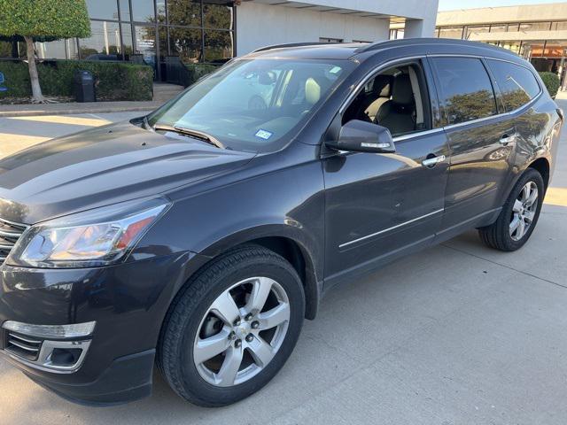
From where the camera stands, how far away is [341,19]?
23.4 m

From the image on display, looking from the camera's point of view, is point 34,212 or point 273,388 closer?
point 34,212

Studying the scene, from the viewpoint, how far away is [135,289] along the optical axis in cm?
191

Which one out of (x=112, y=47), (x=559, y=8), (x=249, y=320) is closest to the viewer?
(x=249, y=320)

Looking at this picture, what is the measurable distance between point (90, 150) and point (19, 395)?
134cm

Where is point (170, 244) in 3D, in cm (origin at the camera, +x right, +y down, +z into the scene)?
(-47, 13, 197)

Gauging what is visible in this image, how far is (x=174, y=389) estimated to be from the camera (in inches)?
86.1

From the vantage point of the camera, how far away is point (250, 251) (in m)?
2.27

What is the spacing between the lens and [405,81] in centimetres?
337

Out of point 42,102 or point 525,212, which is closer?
point 525,212

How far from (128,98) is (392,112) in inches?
541

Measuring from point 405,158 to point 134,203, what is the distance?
177 centimetres

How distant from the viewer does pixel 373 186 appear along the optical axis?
284 cm

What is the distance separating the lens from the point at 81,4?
1331 cm

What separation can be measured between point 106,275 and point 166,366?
529 millimetres

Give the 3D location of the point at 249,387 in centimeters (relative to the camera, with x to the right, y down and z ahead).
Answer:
(-18, 90, 245)

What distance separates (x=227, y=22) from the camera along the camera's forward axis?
19.8m

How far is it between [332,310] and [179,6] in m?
18.3

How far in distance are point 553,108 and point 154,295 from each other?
4288 millimetres

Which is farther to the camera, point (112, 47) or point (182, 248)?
point (112, 47)

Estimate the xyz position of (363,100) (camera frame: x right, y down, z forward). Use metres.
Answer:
(0.56, -0.79, 3.34)

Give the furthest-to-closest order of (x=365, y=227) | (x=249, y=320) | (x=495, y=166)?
(x=495, y=166)
(x=365, y=227)
(x=249, y=320)

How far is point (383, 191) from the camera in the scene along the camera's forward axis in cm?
291
